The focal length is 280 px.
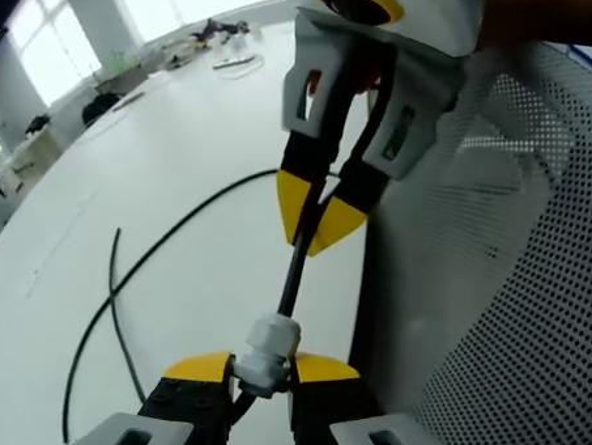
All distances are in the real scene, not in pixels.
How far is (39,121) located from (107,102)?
7.139ft

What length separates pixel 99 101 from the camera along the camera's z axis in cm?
113.5

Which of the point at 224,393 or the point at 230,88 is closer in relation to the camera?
the point at 224,393

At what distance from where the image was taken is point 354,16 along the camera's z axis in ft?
0.24

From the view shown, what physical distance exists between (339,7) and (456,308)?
0.24 metres

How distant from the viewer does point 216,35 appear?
1.24 meters

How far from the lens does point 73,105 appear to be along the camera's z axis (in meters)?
1.12

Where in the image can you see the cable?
(294, 272)

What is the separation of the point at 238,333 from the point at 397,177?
0.667ft

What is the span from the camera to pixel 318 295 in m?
0.26

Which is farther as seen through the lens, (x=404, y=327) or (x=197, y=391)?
(x=404, y=327)

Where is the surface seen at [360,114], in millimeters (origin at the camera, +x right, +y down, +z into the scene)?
(118, -190, 458)

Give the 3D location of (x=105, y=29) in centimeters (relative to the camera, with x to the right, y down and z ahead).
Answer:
(-180.7, -197.7, 175.6)

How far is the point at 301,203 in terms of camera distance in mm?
150

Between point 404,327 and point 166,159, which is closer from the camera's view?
point 404,327

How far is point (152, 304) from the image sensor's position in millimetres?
283

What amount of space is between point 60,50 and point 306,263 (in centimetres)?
381.4

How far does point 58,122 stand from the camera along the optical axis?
104.2cm
